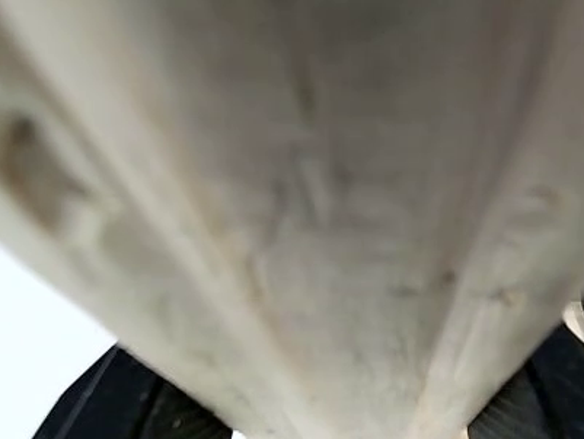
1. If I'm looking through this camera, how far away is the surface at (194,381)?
2.6 inches
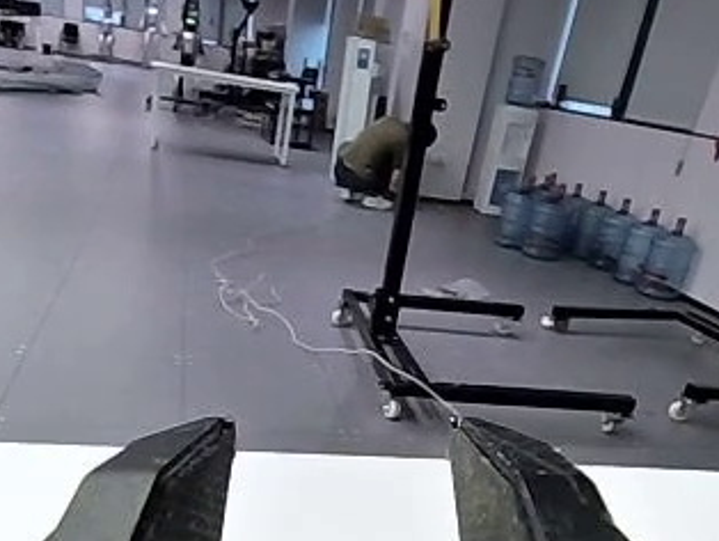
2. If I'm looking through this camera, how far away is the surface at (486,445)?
3.2 inches
